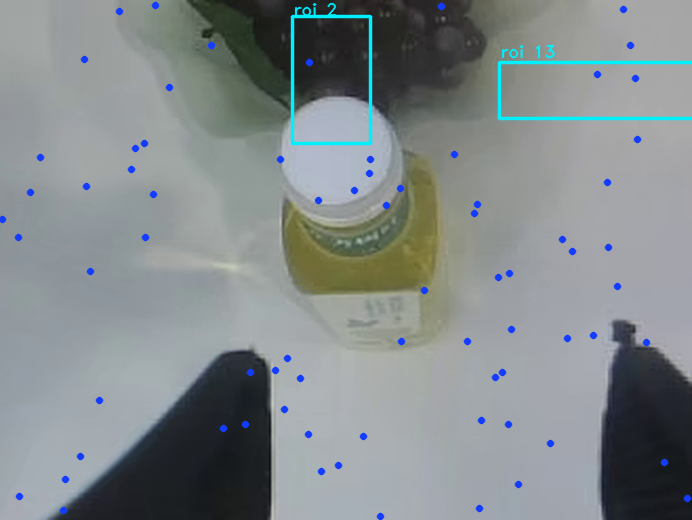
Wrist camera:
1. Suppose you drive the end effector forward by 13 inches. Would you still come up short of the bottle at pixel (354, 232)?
no
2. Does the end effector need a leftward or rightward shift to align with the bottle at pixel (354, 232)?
left
